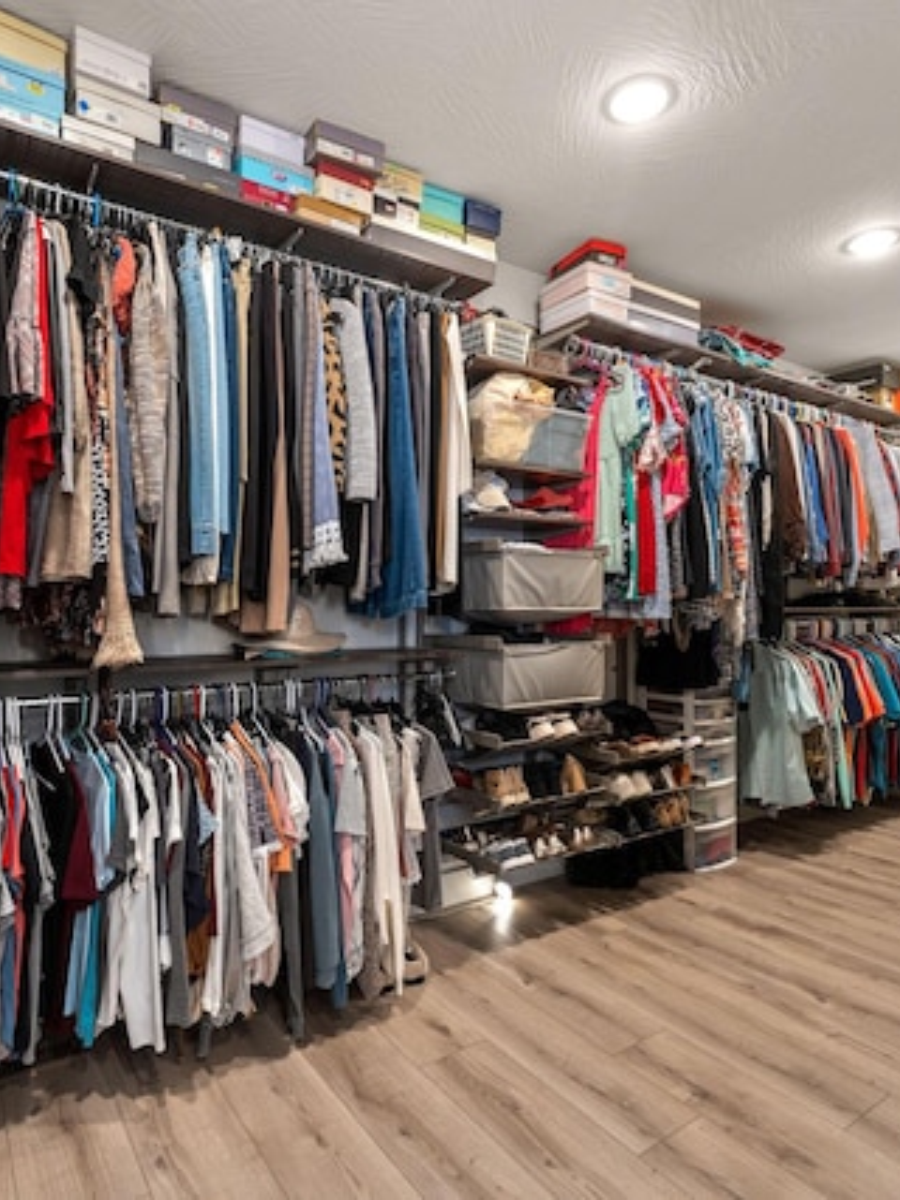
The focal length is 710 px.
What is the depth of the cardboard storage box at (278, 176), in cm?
212.1
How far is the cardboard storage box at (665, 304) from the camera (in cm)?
303.5
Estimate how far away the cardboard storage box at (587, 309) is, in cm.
284.8
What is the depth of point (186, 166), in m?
1.95
